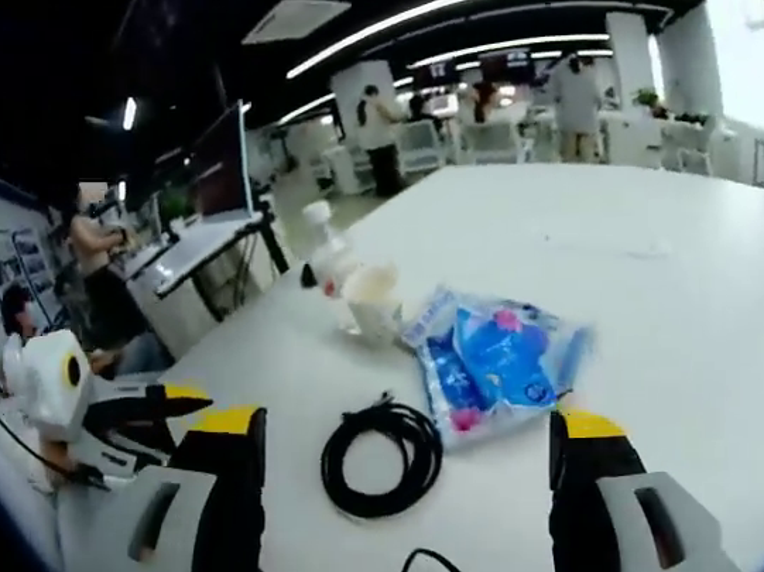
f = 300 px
Before I do anything, I need to know how wide the cup near <373, 302> is. I need it in centimetres. No need to be exact. -> Something like 6 centimeters.
Please report the distance between the lens and the cup near <373, 302>. I need it in centimetres. No need to be exact. -> It's about 32 centimeters away.
Whats the length of the cup near <373, 302>
I need it in centimetres. No need to be exact. -> About 9 centimeters, I think.
